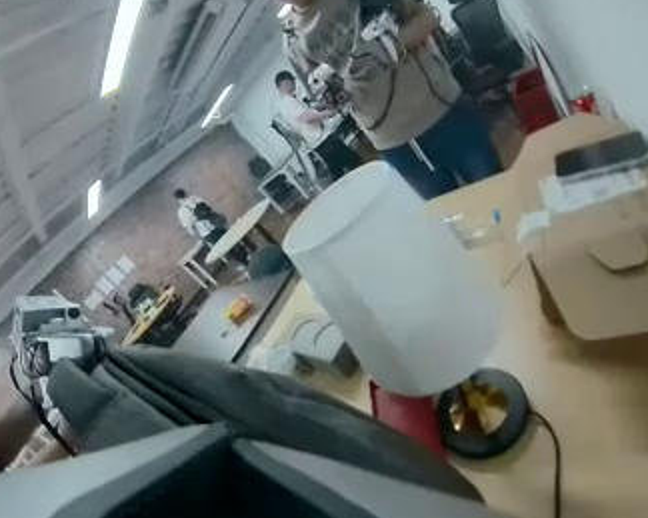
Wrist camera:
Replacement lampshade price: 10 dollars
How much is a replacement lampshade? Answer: A replacement lampshade costs 10 dollars.
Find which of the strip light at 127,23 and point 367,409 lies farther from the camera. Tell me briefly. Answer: The strip light at 127,23, I'd say.
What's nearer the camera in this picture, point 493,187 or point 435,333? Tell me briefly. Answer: Point 435,333 is in front.
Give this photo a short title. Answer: Tilted view of a busy workshop
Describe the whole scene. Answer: A tilted view shows a large room with a brick wall, ceiling lights and several tables. A white-shaded lamp and an open cardboard box sit on a wooden table in front. A person in a light sweater stands behind it, with other people further back.
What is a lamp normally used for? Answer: It is used to give light to a room or work area.
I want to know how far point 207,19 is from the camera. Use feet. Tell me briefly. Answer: Somewhere near 10.2 ft.
